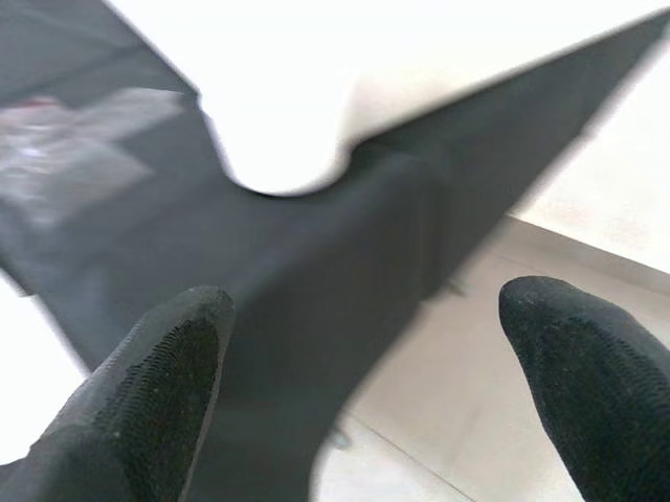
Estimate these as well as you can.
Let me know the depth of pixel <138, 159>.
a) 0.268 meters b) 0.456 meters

a

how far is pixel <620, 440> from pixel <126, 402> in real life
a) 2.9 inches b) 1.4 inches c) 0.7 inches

a

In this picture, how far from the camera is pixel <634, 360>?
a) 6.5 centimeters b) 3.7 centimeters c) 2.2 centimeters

a

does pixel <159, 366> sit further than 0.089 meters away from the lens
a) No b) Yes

a

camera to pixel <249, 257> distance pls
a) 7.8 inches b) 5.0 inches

a

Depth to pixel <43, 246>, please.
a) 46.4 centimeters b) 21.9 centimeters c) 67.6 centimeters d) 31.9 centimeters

b

